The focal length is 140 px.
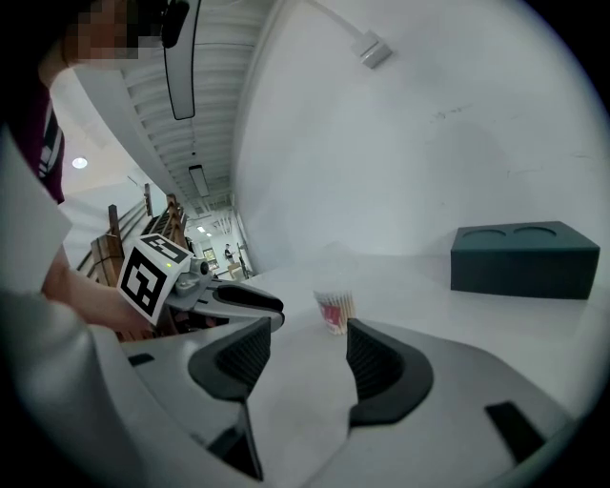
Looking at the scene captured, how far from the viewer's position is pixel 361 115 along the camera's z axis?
0.32 meters

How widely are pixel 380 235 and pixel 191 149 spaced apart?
2601 millimetres

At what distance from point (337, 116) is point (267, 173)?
0.75 meters

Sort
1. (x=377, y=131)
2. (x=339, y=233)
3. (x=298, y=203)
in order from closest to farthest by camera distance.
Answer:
(x=377, y=131)
(x=339, y=233)
(x=298, y=203)

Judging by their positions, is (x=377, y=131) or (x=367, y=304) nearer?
(x=367, y=304)

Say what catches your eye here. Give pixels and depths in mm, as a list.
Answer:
- tub (334, 312): 177 mm

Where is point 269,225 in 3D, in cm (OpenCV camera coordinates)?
(-36.5, -19.9, 133.7)

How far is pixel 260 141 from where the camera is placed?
0.93m

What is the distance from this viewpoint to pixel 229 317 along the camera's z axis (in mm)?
123

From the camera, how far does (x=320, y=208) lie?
626mm

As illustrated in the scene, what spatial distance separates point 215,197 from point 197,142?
5.734 feet

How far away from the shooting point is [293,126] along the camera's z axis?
0.58m

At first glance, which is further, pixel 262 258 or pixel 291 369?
pixel 262 258

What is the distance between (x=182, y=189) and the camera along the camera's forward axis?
2320 millimetres

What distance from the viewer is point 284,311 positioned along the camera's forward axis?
305mm

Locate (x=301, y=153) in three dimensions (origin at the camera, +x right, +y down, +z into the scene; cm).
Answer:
(-2.8, -42.9, 60.2)

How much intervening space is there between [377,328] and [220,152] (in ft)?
9.10

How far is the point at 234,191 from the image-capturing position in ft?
8.15
